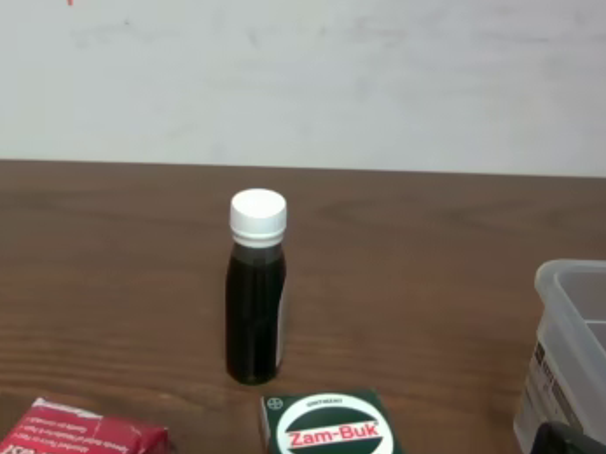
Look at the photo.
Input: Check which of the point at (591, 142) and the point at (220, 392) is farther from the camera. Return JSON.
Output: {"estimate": "point at (591, 142)"}
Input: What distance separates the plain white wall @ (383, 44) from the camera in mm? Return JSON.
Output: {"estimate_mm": 565}
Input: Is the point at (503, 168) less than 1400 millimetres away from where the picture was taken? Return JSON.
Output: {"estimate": true}
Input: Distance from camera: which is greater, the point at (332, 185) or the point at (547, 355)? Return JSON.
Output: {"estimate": "point at (332, 185)"}
